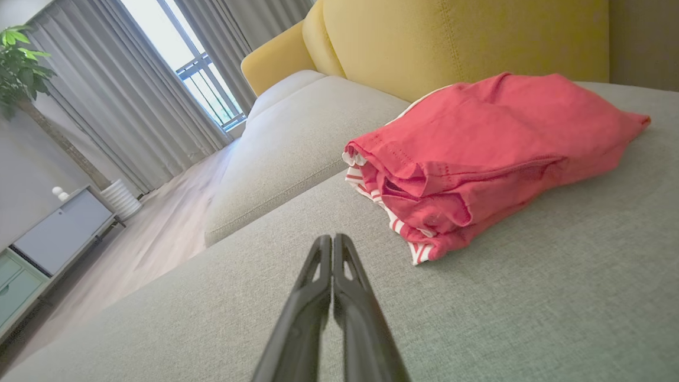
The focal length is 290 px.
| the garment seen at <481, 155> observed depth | 0.200 meters |
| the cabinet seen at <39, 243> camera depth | 1.833 meters |
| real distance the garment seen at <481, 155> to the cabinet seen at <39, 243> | 2.736 meters |
